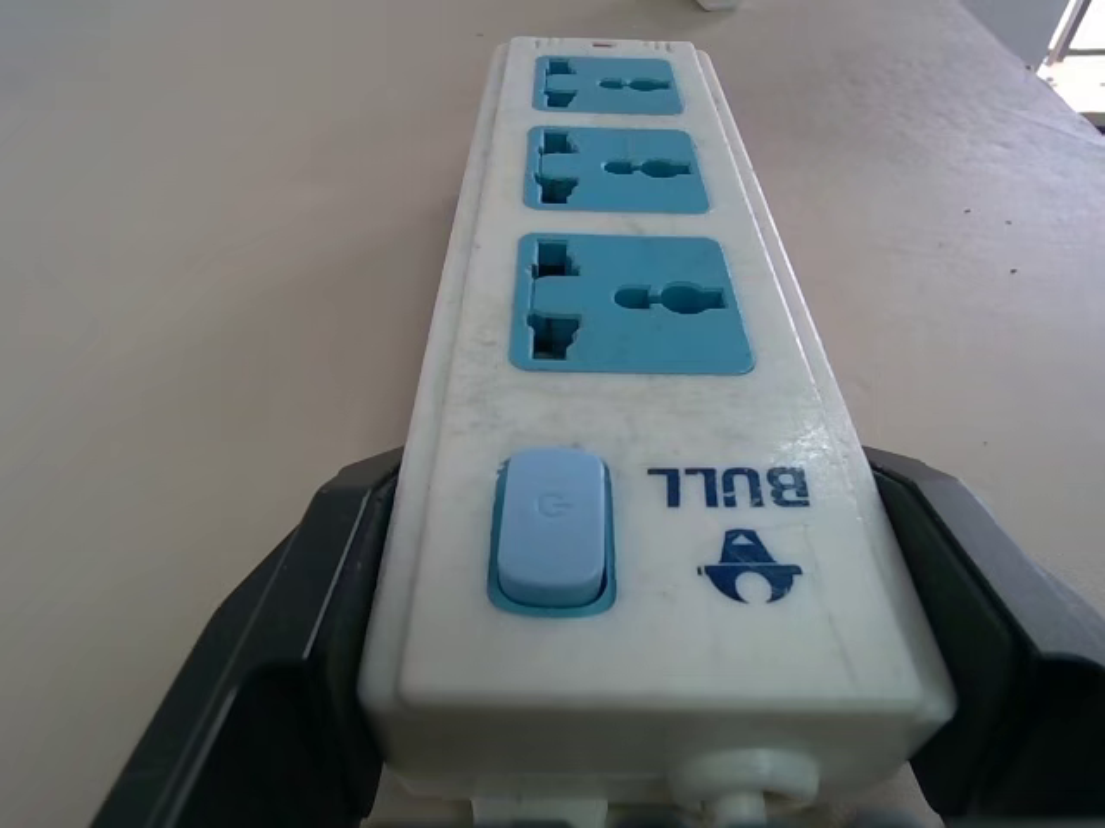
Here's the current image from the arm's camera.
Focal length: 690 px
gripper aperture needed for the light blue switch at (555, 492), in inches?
0.4 in
